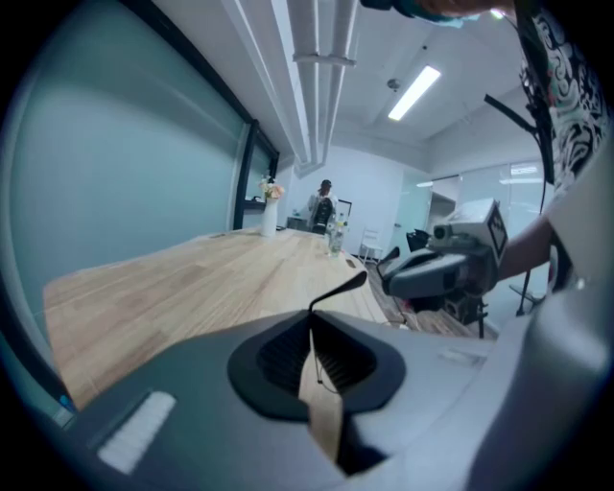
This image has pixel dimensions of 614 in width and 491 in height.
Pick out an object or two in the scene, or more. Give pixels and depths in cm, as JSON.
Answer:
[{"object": "person", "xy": [320, 206], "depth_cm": 218.9}]

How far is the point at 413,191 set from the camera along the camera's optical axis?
3201 mm

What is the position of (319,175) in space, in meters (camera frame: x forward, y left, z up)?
(3.277, -0.243, 1.603)

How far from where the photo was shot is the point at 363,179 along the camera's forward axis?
3241 millimetres

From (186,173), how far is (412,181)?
4399 millimetres

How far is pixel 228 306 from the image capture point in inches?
8.97

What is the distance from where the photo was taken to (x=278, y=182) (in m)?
2.29

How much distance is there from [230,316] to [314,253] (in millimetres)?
506

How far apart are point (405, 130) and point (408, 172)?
110.6cm

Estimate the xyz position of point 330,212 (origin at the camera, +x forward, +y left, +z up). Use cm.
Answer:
(222.4, -32.5, 46.2)

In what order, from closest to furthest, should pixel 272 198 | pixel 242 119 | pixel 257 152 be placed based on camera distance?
pixel 272 198 < pixel 242 119 < pixel 257 152

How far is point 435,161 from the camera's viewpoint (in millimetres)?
2850

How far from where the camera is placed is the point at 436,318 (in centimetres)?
148.1

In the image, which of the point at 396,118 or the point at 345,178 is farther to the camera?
the point at 345,178

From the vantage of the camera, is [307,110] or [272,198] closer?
[272,198]

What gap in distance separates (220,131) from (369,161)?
3351 millimetres

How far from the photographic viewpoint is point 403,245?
3420 millimetres

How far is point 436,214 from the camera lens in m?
3.20
